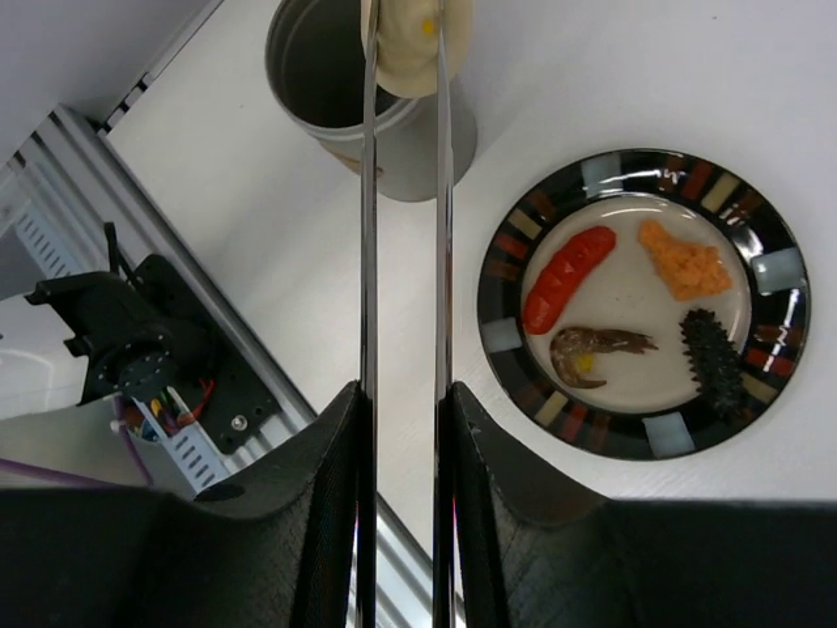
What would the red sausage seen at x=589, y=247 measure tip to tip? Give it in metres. My estimate is 0.093 m.
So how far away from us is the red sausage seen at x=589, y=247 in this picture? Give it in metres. Approximately 0.368 m.
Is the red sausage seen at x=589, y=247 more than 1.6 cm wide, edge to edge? Yes
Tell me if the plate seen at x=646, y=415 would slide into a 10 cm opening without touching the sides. No
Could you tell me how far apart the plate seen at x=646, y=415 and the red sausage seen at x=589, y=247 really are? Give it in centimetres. I get 12.8 cm.
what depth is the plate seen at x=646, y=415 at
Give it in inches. Depth: 14.5 in.
